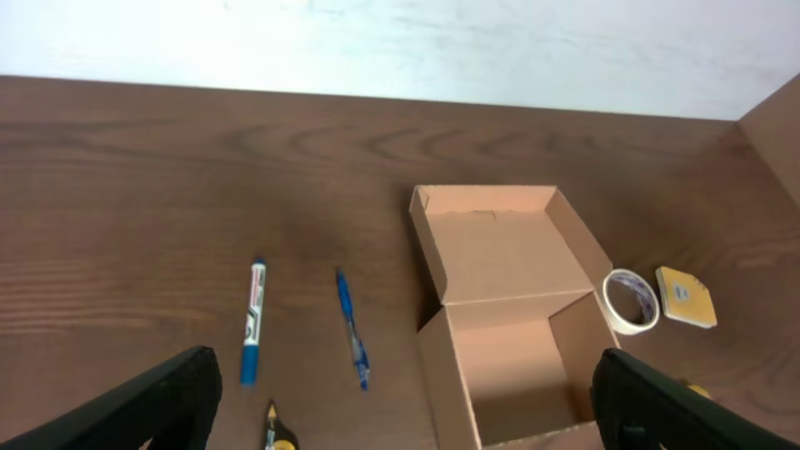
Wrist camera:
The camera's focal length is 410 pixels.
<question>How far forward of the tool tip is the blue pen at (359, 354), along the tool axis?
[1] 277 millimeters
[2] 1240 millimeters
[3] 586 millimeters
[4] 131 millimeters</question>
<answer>[1] 277 millimeters</answer>
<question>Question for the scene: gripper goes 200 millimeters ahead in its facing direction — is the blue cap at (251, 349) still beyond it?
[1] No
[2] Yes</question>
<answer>[2] Yes</answer>
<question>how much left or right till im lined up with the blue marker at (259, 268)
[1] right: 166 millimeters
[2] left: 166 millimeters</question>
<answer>[2] left: 166 millimeters</answer>
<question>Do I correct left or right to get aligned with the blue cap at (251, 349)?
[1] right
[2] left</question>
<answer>[2] left</answer>
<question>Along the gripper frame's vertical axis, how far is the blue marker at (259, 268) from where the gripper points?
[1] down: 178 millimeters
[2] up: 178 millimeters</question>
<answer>[1] down: 178 millimeters</answer>
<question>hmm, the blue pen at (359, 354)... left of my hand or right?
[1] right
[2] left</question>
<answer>[2] left</answer>
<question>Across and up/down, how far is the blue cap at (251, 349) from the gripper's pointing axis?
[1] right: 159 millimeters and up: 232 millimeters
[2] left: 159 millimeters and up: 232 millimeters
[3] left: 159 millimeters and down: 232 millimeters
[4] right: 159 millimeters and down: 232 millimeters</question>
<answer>[3] left: 159 millimeters and down: 232 millimeters</answer>
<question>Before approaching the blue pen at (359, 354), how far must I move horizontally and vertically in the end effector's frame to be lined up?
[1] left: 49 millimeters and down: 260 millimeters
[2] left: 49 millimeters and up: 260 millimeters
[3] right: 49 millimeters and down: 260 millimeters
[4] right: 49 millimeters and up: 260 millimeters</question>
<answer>[1] left: 49 millimeters and down: 260 millimeters</answer>
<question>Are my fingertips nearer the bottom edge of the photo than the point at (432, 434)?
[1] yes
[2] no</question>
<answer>[2] no</answer>
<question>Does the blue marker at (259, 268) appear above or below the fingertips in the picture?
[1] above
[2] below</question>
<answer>[1] above</answer>
